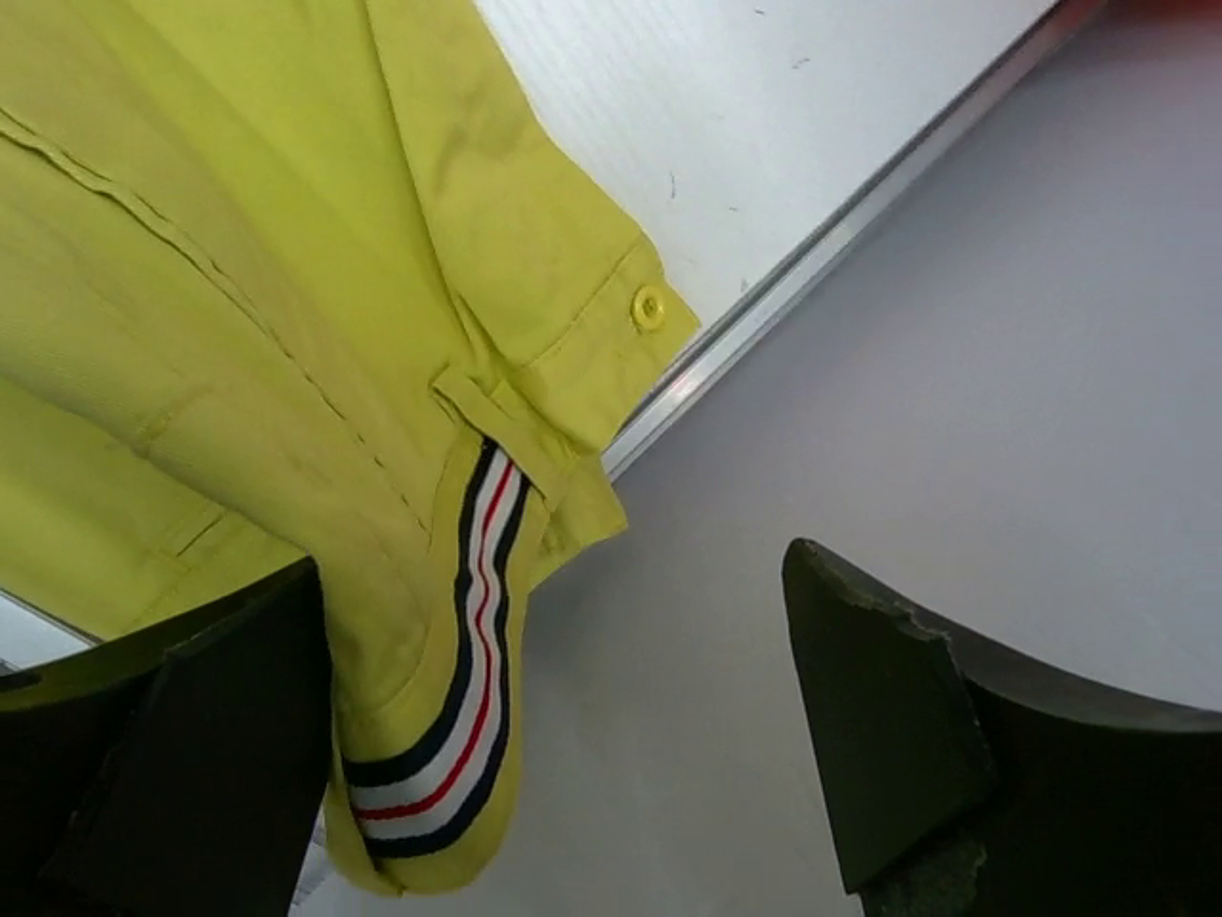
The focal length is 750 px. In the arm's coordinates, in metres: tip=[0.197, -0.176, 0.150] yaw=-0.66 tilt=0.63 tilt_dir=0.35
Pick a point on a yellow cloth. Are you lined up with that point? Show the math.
Yellow cloth: pixel (325, 314)
Where the gripper would land if it went straight down: (470, 407)
Offset right in the picture ≈ -0.041 m
Offset up in the picture ≈ 0.034 m
Picture right, in the arm's axes = (cos(yaw), sin(yaw)) = (cos(-0.66), sin(-0.66)) = (0.790, -0.613)
Picture up, in the arm's axes = (-sin(yaw), cos(yaw)) = (0.613, 0.790)
Move = offset right × picture right + offset up × picture up = -0.041 × (0.790, -0.613) + 0.034 × (0.613, 0.790) = (-0.012, 0.052) m
Goal = tip + move = (0.197, -0.176) + (-0.012, 0.052) = (0.185, -0.124) m
Length of the move = √((-0.012)² + 0.052²) = 0.053 m
Lined up (within 0.02 m)? 0.053 ≥ 0.02, so no
